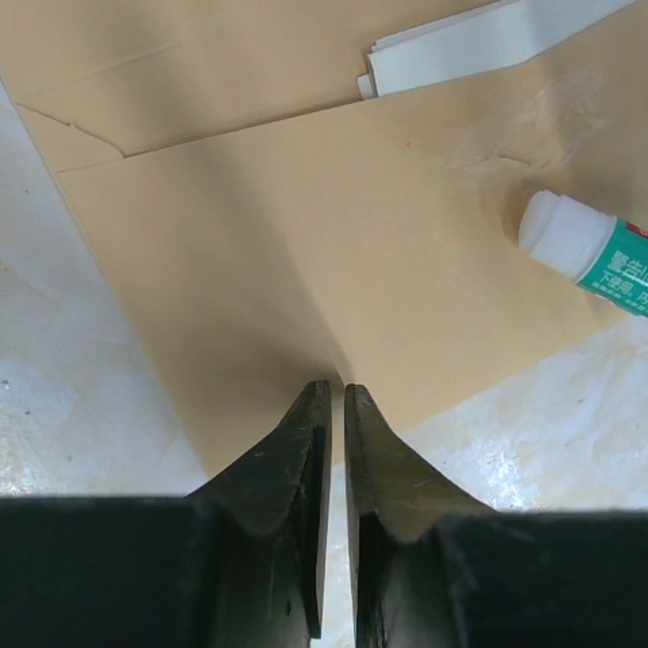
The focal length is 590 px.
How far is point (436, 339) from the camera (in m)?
0.160
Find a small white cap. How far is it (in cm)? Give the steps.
Position in the image: (564, 228)
Endpoints: (523, 213), (599, 252)
Apparent size = √((599 − 523)² + (252 − 213)²) = 85 px
Actual size ≈ 2.1 cm
Distance = focal length × actual size ÷ apparent size = 590 × 2.1 ÷ 85 = 14.6 cm
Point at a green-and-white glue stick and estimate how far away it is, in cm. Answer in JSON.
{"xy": [616, 259], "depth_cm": 13.9}
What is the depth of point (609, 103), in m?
0.154
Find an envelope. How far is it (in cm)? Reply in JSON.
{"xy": [309, 257], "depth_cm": 14.1}
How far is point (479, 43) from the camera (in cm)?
13.8
